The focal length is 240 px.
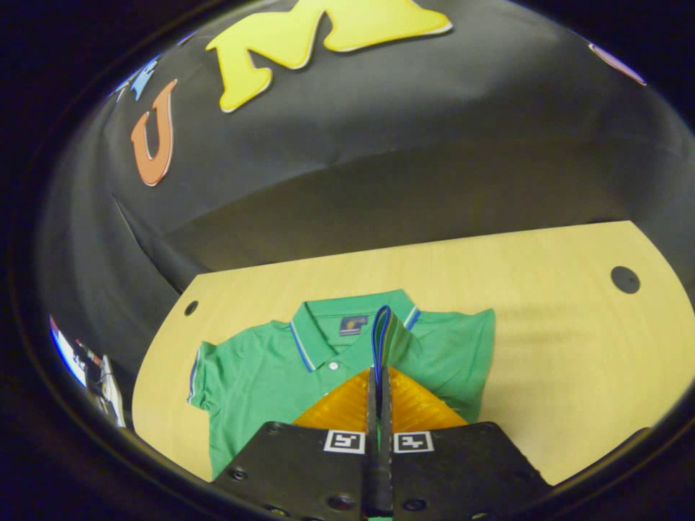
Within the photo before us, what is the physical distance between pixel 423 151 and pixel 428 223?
130mm

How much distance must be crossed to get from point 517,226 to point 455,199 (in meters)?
0.120

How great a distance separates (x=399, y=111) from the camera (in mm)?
201

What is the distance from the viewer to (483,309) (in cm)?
22.5

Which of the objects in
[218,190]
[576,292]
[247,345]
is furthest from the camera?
[218,190]

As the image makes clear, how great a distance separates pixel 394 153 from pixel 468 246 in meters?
0.197

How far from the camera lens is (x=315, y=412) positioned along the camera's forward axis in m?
0.081

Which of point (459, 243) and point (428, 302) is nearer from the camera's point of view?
point (428, 302)

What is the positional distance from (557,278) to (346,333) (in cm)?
28.7

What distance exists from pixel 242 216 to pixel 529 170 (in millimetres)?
466

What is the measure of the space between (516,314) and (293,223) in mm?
362

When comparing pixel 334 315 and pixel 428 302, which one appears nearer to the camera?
pixel 428 302

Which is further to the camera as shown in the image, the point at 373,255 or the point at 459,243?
the point at 373,255

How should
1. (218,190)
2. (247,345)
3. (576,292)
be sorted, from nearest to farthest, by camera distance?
(576,292), (247,345), (218,190)

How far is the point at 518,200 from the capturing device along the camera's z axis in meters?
0.247

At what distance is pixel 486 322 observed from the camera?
0.206 meters

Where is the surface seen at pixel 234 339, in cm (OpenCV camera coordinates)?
(-19.3, 14.4, 33.2)

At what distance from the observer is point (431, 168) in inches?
9.85

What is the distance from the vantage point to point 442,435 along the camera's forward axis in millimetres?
52

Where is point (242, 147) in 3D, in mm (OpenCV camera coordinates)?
(-169, -194, 288)

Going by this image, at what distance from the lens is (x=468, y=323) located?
212mm

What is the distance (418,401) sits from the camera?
8.8cm

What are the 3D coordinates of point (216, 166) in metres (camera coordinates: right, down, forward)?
(-0.235, -0.184, 0.322)
